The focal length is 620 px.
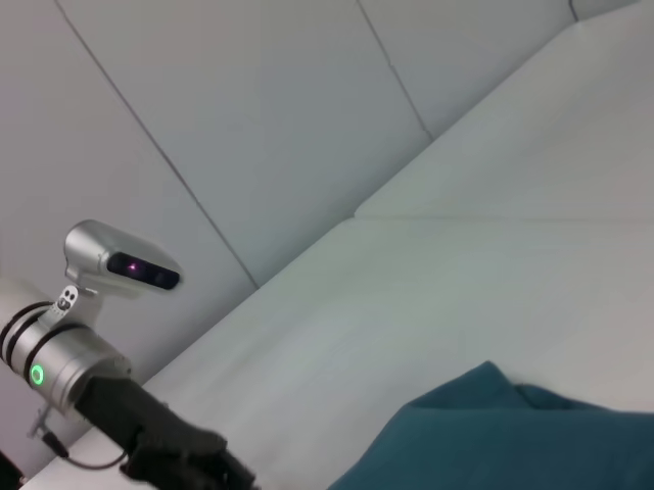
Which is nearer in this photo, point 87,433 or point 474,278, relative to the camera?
point 474,278

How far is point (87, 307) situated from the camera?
1.656ft

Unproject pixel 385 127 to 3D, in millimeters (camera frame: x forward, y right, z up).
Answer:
(1029, 88, 201)

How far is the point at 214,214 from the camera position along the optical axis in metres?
0.924

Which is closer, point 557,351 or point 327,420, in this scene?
point 557,351

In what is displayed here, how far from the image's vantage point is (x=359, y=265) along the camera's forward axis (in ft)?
2.558

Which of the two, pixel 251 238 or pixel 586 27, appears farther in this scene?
pixel 586 27

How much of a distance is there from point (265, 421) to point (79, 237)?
0.241 m

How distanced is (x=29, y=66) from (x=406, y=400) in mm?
639

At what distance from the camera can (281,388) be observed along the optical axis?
629 millimetres

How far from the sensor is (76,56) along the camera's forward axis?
0.815 m

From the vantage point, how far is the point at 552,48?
1.107 m

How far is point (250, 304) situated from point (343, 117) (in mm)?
338

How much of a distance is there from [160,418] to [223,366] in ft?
1.068

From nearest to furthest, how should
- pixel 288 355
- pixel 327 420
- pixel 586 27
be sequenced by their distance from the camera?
1. pixel 327 420
2. pixel 288 355
3. pixel 586 27

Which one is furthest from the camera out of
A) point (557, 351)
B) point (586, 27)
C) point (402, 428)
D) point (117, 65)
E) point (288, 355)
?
point (586, 27)

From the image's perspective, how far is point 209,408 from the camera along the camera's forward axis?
26.86 inches

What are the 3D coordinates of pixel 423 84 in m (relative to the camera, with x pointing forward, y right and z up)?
(1.050, 0.153, 0.277)

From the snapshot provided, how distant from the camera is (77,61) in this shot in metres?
0.816

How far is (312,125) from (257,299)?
0.290 metres

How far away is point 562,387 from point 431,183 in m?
0.507

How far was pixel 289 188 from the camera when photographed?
970mm

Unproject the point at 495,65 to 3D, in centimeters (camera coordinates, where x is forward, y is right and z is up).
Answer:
(111.1, 28.9, 32.5)
